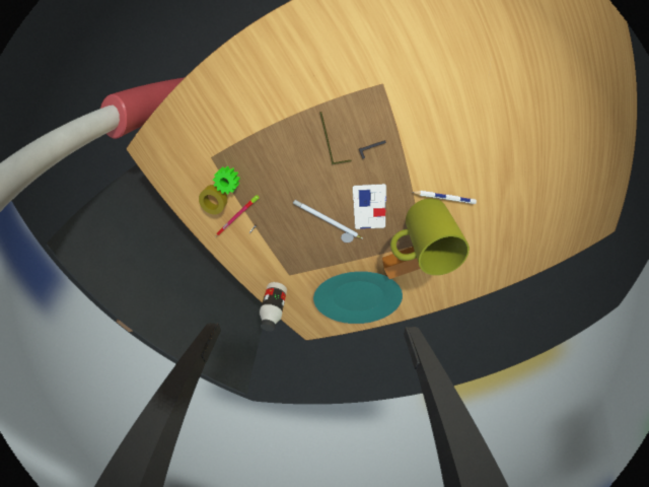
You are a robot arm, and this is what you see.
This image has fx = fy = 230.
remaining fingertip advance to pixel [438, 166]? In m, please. 0.262
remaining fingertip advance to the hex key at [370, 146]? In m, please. 0.258
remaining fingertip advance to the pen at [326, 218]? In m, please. 0.294
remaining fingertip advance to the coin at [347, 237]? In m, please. 0.308
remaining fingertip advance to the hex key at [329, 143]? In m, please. 0.263
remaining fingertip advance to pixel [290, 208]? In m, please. 0.300
